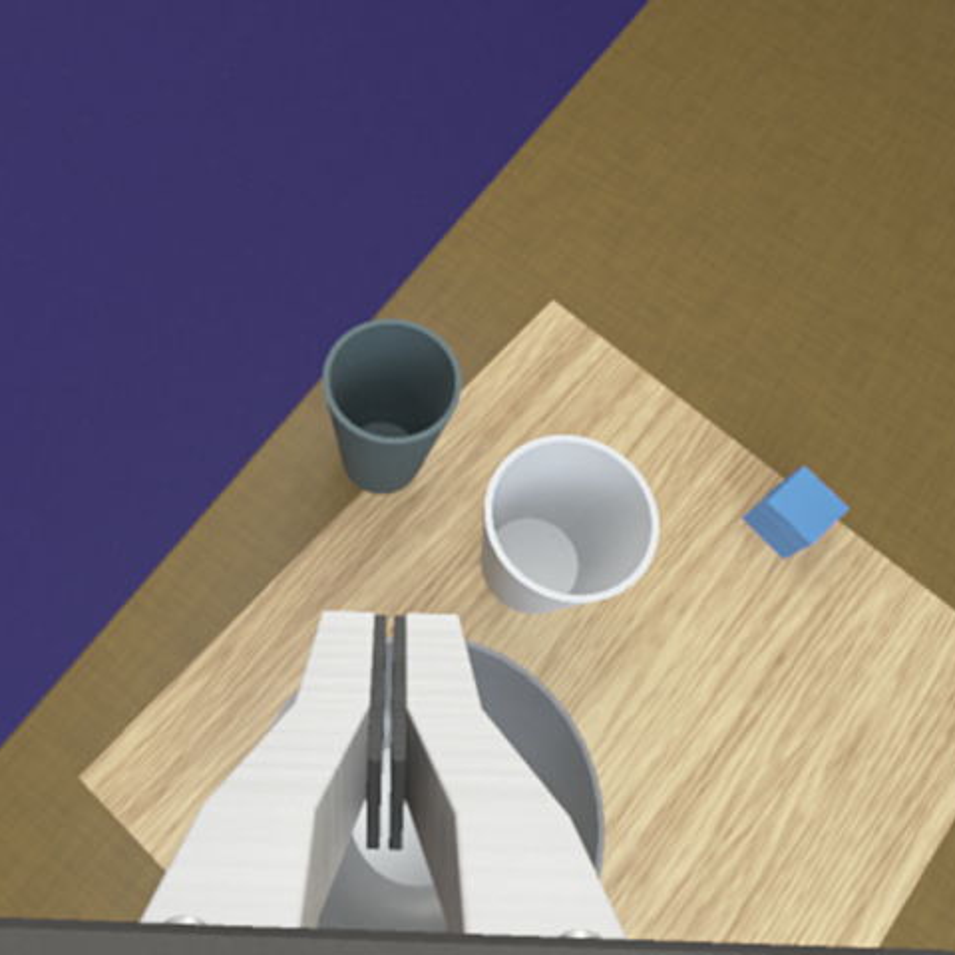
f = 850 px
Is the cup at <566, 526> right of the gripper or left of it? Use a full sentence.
Relative to the gripper, the cup at <566, 526> is on the right.
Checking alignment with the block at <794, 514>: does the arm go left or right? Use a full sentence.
In the photo, the block at <794, 514> is found to the right of the gripper.
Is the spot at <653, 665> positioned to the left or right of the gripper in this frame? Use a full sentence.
To bring the tool in line with the spot at <653, 665>, nudge it right.
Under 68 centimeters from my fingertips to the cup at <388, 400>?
Yes
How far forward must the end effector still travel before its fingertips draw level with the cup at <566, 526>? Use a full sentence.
The approach depth from the fingertips to the cup at <566, 526> is about 32.4 centimeters.
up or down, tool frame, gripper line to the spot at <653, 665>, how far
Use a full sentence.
In gripper coordinates, the vertical delta from the gripper's pointing axis to the spot at <653, 665> is 23.0 centimeters down.
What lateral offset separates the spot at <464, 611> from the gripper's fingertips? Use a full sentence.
The lateral shift required before the jaws line up with the spot at <464, 611> is 4.0 centimeters right.
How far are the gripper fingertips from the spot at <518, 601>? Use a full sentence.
The distance separating the spot at <518, 601> from the fingertips is 33.0 centimeters.
